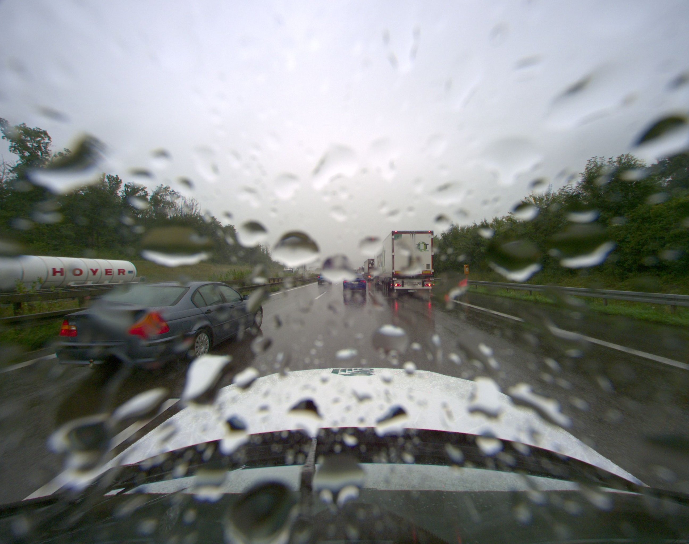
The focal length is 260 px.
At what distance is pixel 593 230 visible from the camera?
541 inches

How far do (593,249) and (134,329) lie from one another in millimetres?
19351

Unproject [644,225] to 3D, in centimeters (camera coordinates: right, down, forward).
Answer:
(1304, -196, 1140)

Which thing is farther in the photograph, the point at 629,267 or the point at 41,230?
the point at 41,230

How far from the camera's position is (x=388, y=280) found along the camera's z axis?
52.6ft

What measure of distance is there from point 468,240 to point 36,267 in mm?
36273

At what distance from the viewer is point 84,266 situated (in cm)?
1916

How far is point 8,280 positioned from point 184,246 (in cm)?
6570

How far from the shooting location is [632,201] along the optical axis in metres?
12.9

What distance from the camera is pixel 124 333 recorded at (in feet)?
10.9

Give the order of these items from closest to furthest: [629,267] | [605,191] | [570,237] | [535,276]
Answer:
[629,267]
[605,191]
[570,237]
[535,276]

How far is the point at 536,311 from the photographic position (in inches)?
510

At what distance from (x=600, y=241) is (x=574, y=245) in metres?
1.86

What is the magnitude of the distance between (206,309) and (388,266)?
1258 centimetres

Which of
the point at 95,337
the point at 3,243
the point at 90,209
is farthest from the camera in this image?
the point at 90,209

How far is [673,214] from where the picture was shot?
33.8 feet

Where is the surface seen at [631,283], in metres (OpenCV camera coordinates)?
(12.82, 0.60, 11.73)

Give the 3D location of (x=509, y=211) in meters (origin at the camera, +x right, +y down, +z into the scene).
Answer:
(14.78, -5.36, 23.77)

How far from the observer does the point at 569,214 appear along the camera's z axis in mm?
15959

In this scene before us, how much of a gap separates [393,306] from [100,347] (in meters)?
14.0

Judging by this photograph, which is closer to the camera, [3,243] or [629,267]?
[629,267]

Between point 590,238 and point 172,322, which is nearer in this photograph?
point 172,322

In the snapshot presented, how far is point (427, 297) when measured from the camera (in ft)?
129
